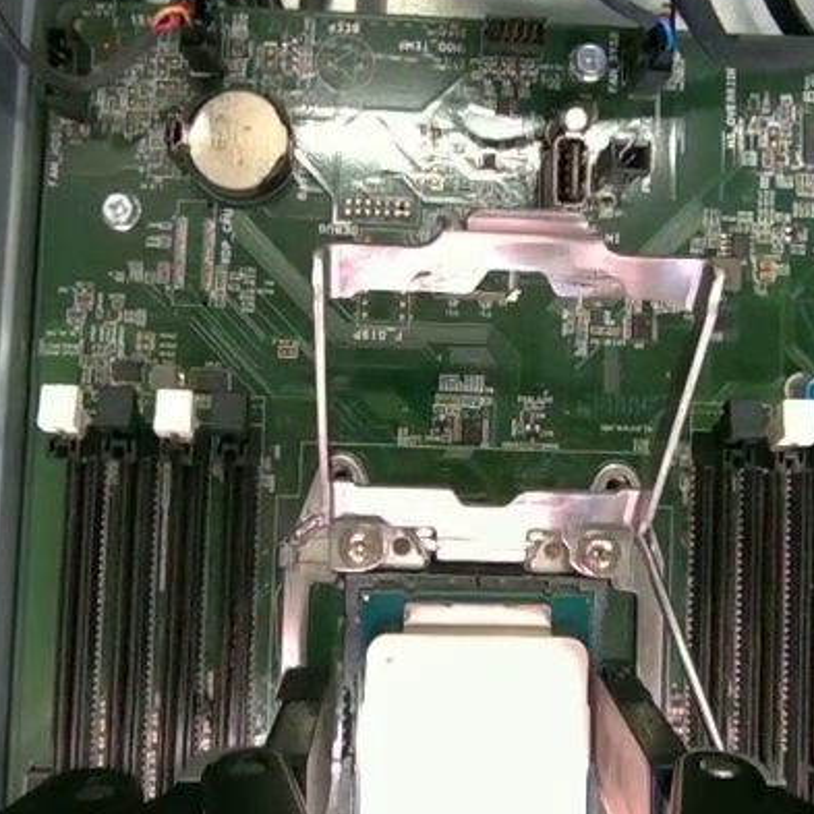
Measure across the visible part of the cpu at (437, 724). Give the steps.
Real size ≈ 4.3 cm
Edge pixels: (355, 724), (591, 724)
Size in pixels = 591 - 355 = 236 px
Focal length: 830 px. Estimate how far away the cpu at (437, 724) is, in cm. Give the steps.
Depth = focal length · real size / size in pixels = 830 · 4.3 / 236 = 15.1 cm
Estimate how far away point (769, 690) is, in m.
0.162
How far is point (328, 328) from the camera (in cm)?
16.4
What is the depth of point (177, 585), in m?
0.160
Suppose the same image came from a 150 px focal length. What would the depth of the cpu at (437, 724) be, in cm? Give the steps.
Depth = focal length · real size / size in pixels = 150 · 4.3 / 236 = 2.7 cm
